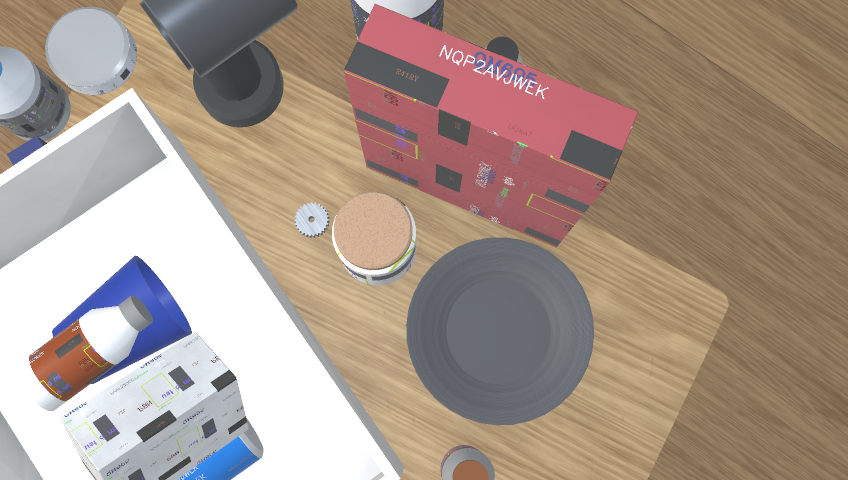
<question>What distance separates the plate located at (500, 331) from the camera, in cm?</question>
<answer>98.9 cm</answer>
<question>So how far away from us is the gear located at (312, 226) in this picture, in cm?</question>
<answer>100.0 cm</answer>
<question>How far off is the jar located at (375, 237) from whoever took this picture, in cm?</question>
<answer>90.1 cm</answer>
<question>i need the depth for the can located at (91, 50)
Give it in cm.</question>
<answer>100.5 cm</answer>
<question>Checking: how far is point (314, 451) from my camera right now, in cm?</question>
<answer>97.1 cm</answer>
